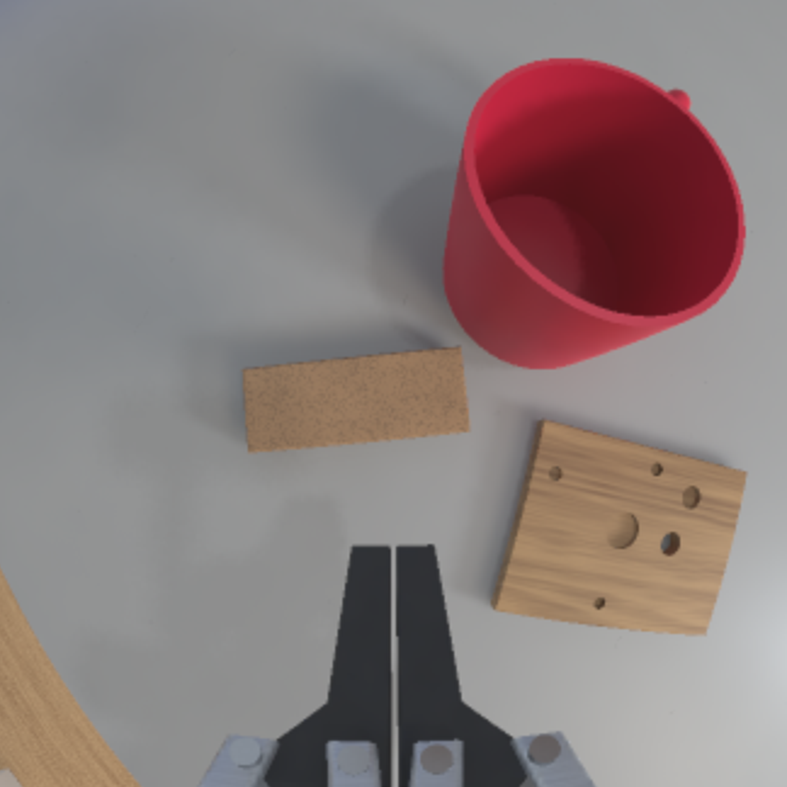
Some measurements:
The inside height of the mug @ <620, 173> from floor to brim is 81 mm.
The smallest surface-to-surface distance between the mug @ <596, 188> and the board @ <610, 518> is 20 mm.
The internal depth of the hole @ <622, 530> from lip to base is 3 mm.
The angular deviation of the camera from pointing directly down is 6 degrees.
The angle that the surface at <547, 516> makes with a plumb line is 90 degrees.
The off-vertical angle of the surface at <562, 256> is 90 degrees.
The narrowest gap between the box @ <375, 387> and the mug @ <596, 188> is 8 mm.
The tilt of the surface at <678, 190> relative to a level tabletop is 89 degrees.
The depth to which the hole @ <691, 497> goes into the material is 4 mm.
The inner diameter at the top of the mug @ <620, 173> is 78 mm.
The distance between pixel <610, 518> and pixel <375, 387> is 107 mm.
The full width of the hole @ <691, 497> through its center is 10 mm.
